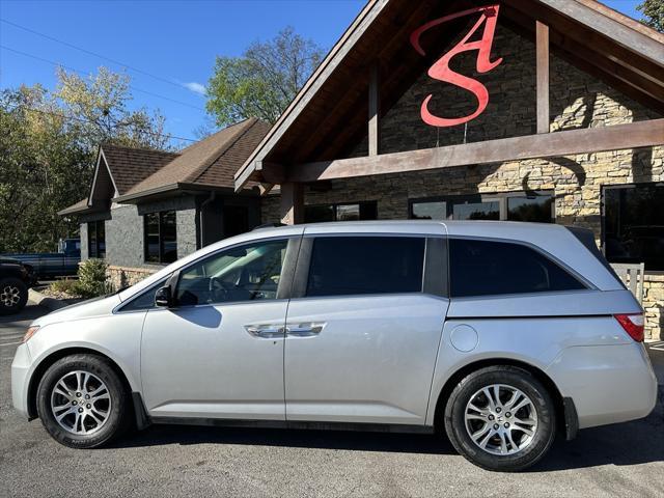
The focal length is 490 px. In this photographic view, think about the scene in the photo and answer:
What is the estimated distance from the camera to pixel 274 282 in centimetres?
385

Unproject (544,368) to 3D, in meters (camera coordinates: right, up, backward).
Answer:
(1.47, -0.83, -3.39)

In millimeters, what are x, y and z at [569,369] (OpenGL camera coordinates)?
(1632, -832, -3363)

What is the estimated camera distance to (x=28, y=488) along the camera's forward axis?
3318 millimetres

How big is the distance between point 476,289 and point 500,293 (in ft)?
0.56

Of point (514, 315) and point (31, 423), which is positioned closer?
point (514, 315)

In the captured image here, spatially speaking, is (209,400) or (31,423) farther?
(31,423)

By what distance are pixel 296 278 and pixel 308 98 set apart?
473 cm

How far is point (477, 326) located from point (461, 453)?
94cm

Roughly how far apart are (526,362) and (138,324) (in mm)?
2924

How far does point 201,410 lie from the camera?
3.76 meters

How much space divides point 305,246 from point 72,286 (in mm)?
12175

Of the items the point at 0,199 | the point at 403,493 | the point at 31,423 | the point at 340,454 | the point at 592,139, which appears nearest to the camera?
the point at 403,493

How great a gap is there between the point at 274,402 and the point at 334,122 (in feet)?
20.8

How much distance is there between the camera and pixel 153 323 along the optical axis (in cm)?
383

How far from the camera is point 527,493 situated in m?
3.20

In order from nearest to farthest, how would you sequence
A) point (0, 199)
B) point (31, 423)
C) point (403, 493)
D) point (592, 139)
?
point (403, 493)
point (31, 423)
point (592, 139)
point (0, 199)

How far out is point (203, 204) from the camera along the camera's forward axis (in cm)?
1170

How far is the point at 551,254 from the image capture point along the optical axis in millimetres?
3611

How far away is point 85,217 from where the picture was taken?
18641mm

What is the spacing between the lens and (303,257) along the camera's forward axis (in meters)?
3.86

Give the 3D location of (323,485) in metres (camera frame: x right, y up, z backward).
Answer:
(-0.06, -1.61, -3.33)

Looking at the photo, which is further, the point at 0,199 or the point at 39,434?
the point at 0,199
